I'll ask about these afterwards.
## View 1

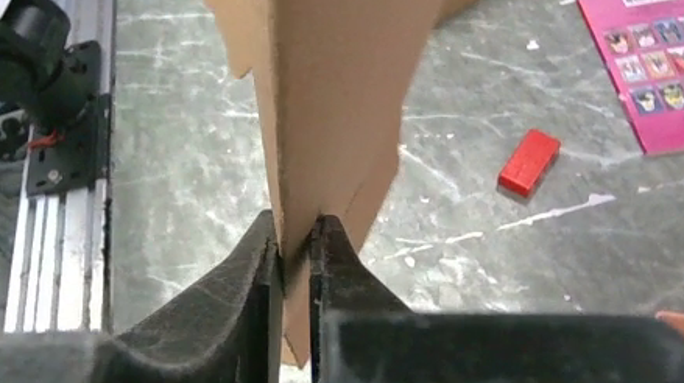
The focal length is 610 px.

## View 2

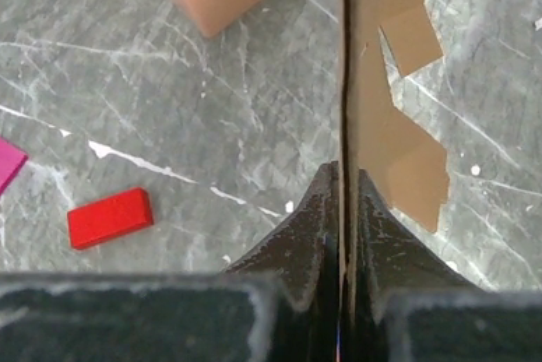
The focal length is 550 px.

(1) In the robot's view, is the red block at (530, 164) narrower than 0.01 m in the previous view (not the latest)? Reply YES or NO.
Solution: NO
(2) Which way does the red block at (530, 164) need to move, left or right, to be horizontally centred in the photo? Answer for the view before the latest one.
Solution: left
